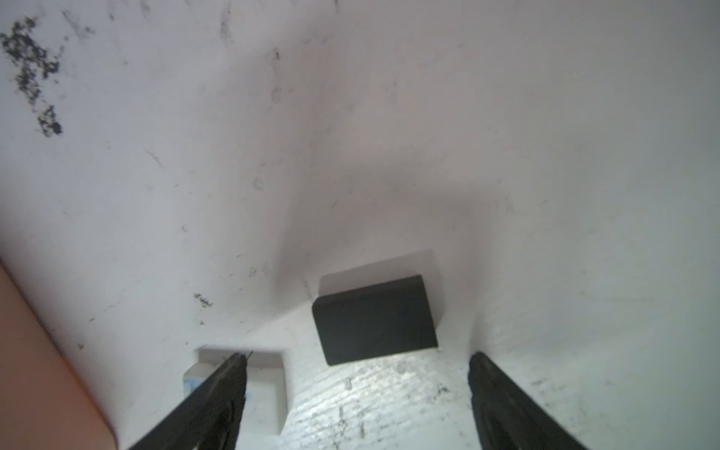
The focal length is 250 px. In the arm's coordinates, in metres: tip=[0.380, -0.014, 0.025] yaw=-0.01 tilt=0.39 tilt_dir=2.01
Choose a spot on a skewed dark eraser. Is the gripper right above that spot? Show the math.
Skewed dark eraser: pixel (373, 321)
Going straight down, the gripper lands at: (360, 360)
Error right in the picture ≈ 0.005 m
Error up in the picture ≈ 0.016 m
Picture right, in the arm's axes = (cos(yaw), sin(yaw)) = (cos(-0.01), sin(-0.01)) = (1.000, -0.010)
Picture up, in the arm's axes = (-sin(yaw), cos(yaw)) = (0.010, 1.000)
Move = error right × picture right + error up × picture up = 0.005 × (1.000, -0.010) + 0.016 × (0.010, 1.000) = (0.005, 0.016) m
New position = tip + move = (0.380, -0.014) + (0.005, 0.016) = (0.385, 0.002) m
Distance to move = √(0.005² + 0.016²) = 0.017 m
Lined up (within 0.02 m)? 0.017 < 0.02, so yes
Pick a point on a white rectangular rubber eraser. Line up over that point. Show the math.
White rectangular rubber eraser: pixel (266, 397)
Going straight down, the gripper lands at: (360, 360)
Error right in the picture ≈ -0.045 m
Error up in the picture ≈ -0.026 m
Picture right, in the arm's axes = (cos(yaw), sin(yaw)) = (cos(-0.01), sin(-0.01)) = (1.000, -0.010)
Picture up, in the arm's axes = (-sin(yaw), cos(yaw)) = (0.010, 1.000)
Move = error right × picture right + error up × picture up = -0.045 × (1.000, -0.010) + (-0.026) × (0.010, 1.000) = (-0.045, -0.026) m
New position = tip + move = (0.380, -0.014) + (-0.045, -0.026) = (0.335, -0.040) m
Distance to move = √((-0.045)² + (-0.026)²) = 0.052 m
Lined up to begin with (within 0.02 m)? 0.052 ≥ 0.02, so no
